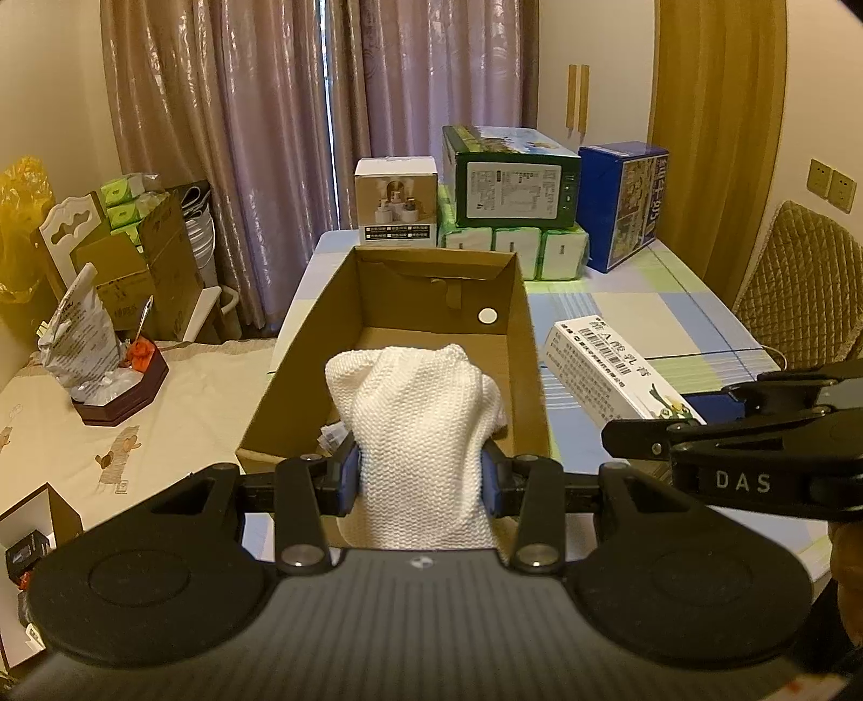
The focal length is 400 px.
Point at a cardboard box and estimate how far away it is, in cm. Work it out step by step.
Location: (397, 191)
Edges: (356, 201), (436, 201)
Span in the image = 436 − 356 = 80 px
Physical span ≈ 13.1 cm
Distance = focal length × physical span ÷ span in the image = 400 × 13.1 ÷ 80 = 65.5 cm
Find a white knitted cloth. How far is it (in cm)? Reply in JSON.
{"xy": [420, 414], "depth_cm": 13.0}
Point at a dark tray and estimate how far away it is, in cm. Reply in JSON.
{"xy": [133, 400], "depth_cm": 79.6}
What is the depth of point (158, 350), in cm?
90.0
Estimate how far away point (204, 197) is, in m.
1.356
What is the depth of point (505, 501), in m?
0.100
